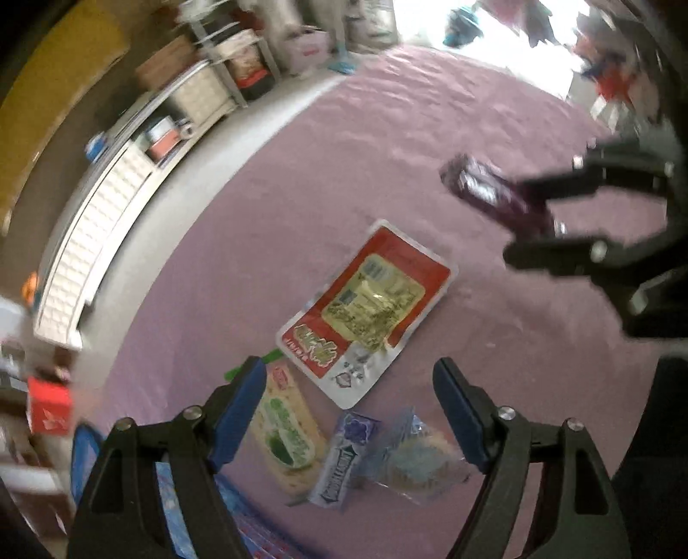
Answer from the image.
(1) Where the dark purple snack packet at x=469, y=179 is the reference, is the red packet at x=349, y=334 right or left of it in the photo?
Solution: Left.
(2) To drag the red packet at x=349, y=334 across to the dark purple snack packet at x=469, y=179, does it go up or down in the image?
Solution: Up.
(3) In the robot's view, is the red packet at x=349, y=334 wider than 20 cm? Write 1 for yes and 0 for no.
Solution: 0
(4) Destination is the dark purple snack packet at x=469, y=179. Moving the red packet at x=349, y=334 there: closer to the camera or farther from the camera?
Solution: Closer.
